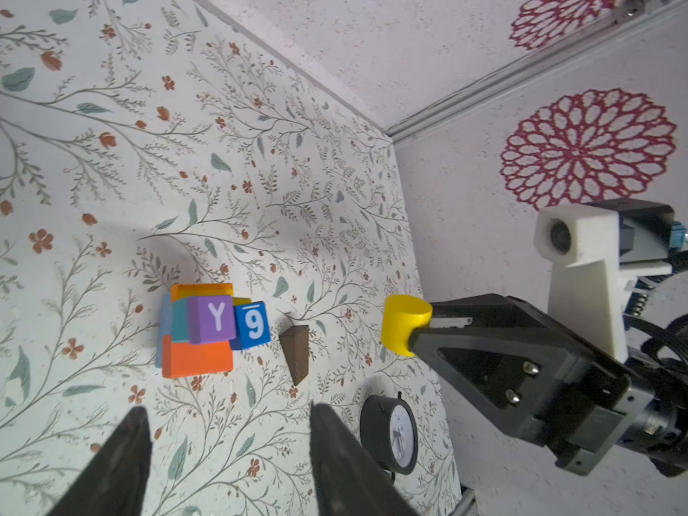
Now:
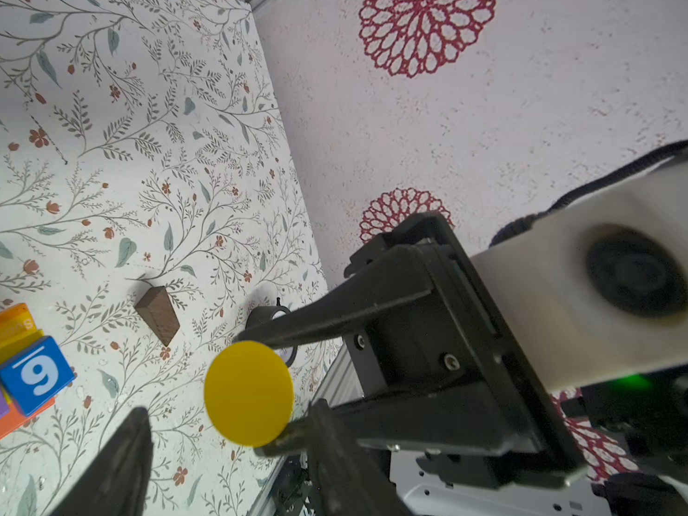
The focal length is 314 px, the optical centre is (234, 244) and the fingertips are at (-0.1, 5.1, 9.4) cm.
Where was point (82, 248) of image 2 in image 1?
[255, 270]
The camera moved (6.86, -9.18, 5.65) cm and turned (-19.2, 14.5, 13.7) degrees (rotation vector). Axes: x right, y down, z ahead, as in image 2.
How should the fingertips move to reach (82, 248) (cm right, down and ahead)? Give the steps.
Match in image 1: (255, 270)
Lens distortion: small
Corrected for the turn = (255, 270) rotated by (19.2, -14.5, -13.7) degrees = (167, 167)
Shift in x = 167 - 82 = 85 px
Pixels from centre = 167 - 234 = -67 px
Depth = (focal length · move right - pixels from centre · move ahead) / shift = (314 · 6.86 - (-67) · 5.65) / 85 = (2154.04 - (-378.55)) / 85 = 2532.59 / 85 = 29.8 cm
Right of the camera = (x - centre x) · depth / focal length = (82 - 234) · 29.8 / 314 = -14.4 cm
Down from the camera = (y - centre y) · depth / focal length = (248 - 244) · 29.8 / 314 = 0.4 cm
From the fingertips = (right, down, depth) - fingertips = (-14.4, 0.4, 29.8) - (-0.1, 5.1, 9.4) = (-14.3, -4.7, 20.4) cm
Between the fingers? no
